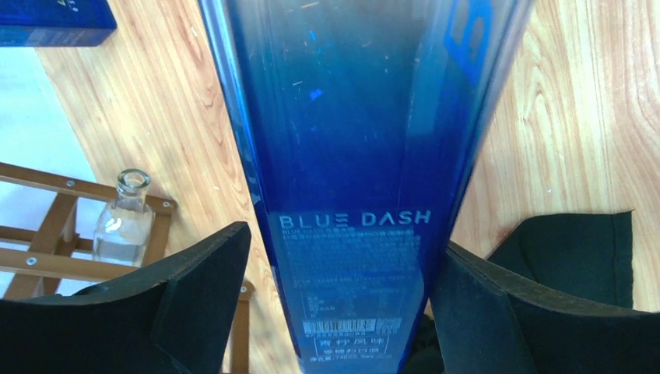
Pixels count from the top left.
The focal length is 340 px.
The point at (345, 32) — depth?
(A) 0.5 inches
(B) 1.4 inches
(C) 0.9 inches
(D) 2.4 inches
D
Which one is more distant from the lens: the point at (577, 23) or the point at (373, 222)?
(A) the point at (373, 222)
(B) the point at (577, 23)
B
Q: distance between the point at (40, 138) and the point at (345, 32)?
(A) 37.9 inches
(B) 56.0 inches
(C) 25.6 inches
C
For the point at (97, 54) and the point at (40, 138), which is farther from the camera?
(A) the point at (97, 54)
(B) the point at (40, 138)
B
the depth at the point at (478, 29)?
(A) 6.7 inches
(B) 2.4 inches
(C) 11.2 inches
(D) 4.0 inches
B
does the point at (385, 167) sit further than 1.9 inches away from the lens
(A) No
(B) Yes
B
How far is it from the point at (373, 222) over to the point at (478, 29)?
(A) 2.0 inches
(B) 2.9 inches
A
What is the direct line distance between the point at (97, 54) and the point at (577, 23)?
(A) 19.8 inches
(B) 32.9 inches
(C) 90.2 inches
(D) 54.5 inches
A
